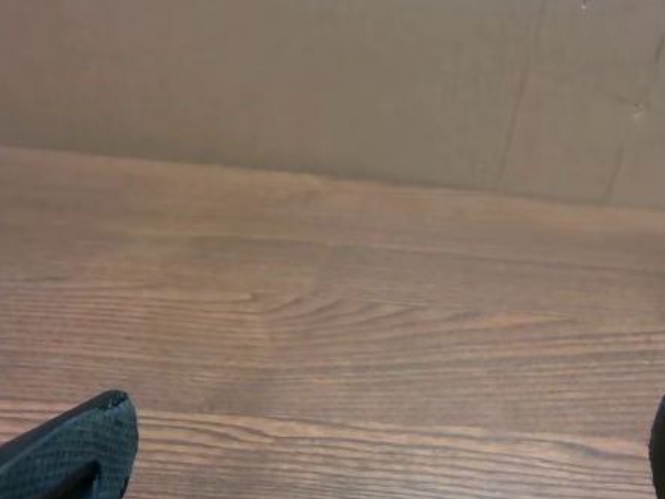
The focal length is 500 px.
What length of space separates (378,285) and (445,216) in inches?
6.33

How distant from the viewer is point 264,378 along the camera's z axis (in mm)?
329

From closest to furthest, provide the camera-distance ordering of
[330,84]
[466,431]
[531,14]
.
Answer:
[466,431] < [531,14] < [330,84]

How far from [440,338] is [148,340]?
8.17 inches

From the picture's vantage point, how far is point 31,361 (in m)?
0.335

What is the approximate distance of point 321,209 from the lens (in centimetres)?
53.8

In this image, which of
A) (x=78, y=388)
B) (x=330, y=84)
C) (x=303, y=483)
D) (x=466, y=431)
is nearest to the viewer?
(x=303, y=483)

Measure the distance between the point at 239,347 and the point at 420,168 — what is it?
358 mm

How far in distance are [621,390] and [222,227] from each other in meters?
0.371

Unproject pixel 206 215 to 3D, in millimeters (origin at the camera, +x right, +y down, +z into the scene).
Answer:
(-125, -35, 513)

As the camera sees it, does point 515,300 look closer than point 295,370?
No

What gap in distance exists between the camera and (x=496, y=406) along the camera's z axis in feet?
1.025

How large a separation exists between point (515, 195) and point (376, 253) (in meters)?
0.242

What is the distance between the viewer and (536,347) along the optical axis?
36.3 centimetres

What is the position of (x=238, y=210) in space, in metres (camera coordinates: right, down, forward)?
(-0.096, -0.040, 0.527)

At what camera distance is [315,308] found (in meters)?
0.392

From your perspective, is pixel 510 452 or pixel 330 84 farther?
pixel 330 84

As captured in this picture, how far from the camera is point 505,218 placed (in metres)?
0.546

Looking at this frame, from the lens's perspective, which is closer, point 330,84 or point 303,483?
point 303,483

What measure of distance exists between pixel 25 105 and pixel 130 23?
18.4 cm

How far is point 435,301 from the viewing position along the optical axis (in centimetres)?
40.7

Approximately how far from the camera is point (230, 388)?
1.050 ft

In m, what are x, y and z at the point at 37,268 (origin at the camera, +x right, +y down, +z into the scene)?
(-0.235, 0.015, 0.423)
